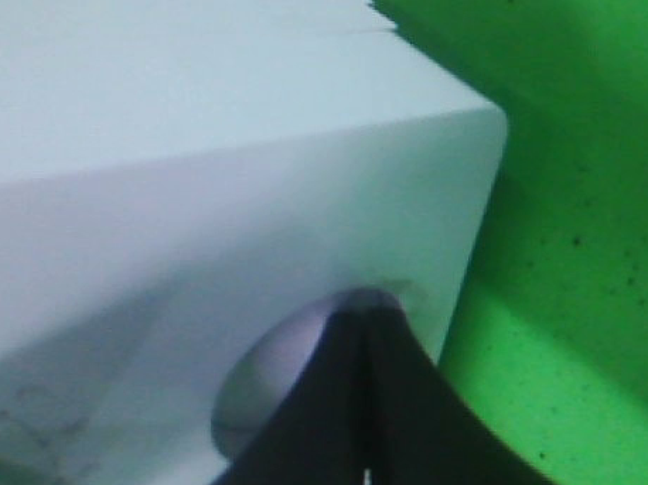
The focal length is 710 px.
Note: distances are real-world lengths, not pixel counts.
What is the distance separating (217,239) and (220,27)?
3.7 centimetres

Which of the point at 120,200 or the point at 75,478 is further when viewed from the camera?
the point at 75,478

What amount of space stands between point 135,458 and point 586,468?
7.9 centimetres

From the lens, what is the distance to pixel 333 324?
107mm

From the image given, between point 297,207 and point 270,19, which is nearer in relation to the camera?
point 297,207

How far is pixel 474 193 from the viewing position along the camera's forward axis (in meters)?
0.108

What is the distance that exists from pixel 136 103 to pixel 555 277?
8.0 centimetres

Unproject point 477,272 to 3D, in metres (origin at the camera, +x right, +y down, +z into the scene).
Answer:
(0.031, 0.006, 0.143)

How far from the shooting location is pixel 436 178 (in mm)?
101

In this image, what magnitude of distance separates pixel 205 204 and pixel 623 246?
69 mm

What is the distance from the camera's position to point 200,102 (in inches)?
3.38

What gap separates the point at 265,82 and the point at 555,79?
0.052m

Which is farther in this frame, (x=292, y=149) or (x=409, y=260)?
(x=409, y=260)

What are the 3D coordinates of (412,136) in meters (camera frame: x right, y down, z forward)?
(0.012, -0.014, 0.095)

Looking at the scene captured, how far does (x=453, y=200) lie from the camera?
0.348 ft

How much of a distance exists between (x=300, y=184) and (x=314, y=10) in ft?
0.144

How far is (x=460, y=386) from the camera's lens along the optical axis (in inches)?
6.10

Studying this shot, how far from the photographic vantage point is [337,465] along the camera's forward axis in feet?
0.252

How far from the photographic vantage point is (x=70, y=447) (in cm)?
9.2

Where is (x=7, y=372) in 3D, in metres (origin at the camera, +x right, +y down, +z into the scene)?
(-0.034, 0.014, 0.080)

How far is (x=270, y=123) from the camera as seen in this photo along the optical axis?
0.085 metres
